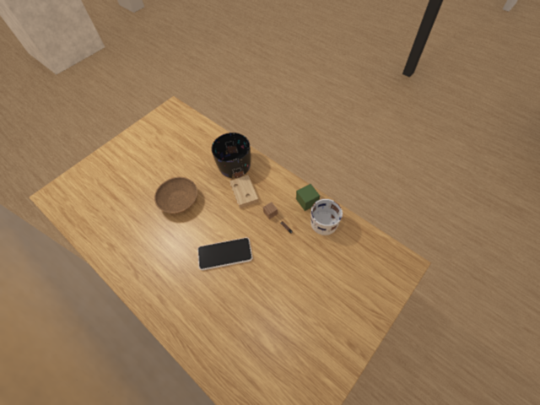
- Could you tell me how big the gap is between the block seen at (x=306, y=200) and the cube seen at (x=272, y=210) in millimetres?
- 73 mm
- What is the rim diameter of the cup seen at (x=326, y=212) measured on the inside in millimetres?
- 78 mm
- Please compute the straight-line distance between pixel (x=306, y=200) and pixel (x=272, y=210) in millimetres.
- 101 mm
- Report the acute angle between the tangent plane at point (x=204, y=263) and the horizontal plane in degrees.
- 1°
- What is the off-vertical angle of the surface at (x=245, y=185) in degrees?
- 90°
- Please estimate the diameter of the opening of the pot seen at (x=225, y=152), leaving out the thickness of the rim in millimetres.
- 115 mm
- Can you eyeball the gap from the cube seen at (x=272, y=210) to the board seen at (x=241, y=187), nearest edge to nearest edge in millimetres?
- 38 mm
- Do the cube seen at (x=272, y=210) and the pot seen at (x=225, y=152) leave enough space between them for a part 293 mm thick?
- no
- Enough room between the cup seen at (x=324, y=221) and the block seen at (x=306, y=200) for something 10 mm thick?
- yes
